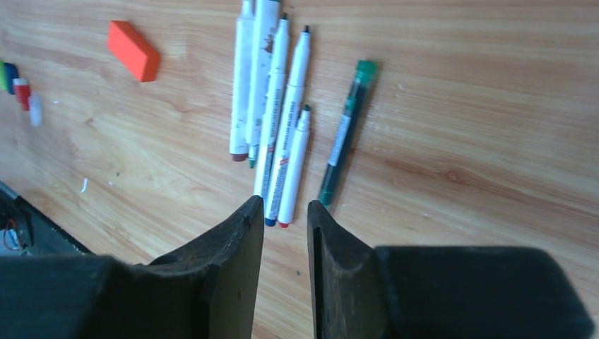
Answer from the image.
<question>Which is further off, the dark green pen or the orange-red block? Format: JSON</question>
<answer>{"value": "orange-red block"}</answer>
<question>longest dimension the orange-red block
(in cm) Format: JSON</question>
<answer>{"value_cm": 5.5}</answer>
